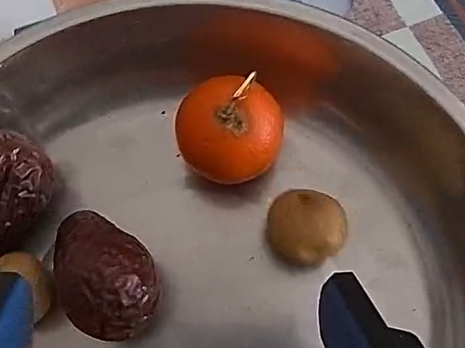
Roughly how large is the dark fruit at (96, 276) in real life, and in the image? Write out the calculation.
Real size ≈ 3.5 cm
Endpoints: (54, 249), (153, 314)
Apparent size = √((153 − 54)² + (314 − 249)²) = 118 px
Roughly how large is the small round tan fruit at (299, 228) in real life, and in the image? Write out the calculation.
Real size ≈ 2.5 cm
Endpoints: (266, 228), (347, 228)
Apparent size = 347 − 266 = 81 px
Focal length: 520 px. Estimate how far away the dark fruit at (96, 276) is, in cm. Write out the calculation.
Depth = focal length × real size / apparent size = 520 × 3.5 / 118 = 15.4 cm
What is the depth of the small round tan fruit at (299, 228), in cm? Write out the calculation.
Depth = focal length × real size / apparent size = 520 × 2.5 / 81 = 16.0 cm
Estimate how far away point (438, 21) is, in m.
0.195
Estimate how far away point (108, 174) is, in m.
0.189
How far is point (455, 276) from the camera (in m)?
0.150
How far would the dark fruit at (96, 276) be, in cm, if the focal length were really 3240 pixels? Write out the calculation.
Depth = focal length × real size / apparent size = 3240 × 3.5 / 118 = 96.1 cm
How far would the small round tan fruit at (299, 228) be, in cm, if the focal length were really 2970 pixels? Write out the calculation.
Depth = focal length × real size / apparent size = 2970 × 2.5 / 81 = 91.7 cm
